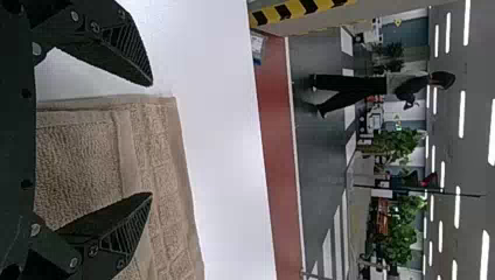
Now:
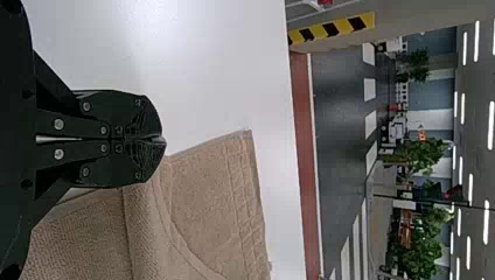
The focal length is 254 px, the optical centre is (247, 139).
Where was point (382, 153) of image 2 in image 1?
[361, 144]
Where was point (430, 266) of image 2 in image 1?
[406, 251]
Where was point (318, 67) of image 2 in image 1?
[296, 52]
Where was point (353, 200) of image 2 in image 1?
[334, 190]
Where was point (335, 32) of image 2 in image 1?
[313, 7]
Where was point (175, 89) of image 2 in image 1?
out of view
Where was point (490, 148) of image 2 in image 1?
[461, 137]
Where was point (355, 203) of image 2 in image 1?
[336, 194]
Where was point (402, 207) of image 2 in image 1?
[379, 196]
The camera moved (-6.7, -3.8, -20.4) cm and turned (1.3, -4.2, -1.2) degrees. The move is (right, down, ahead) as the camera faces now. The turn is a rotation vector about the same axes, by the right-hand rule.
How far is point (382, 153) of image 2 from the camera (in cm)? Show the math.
In image 1: (361, 144)
Lens distortion: small
Without the rotation = (361, 144) rotated by (-1.3, 4.2, 1.2) degrees = (384, 153)
Parallax in x = 384 - 382 = 2 px, too small to triangulate
Depth by eye: about 820.0 cm
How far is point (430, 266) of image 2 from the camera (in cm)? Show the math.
In image 1: (406, 251)
Lens distortion: small
Without the rotation = (406, 251) rotated by (-1.3, 4.2, 1.2) degrees = (433, 268)
Parallax in x = 433 - 430 = 3 px, too small to triangulate
Depth by eye: about 857.7 cm
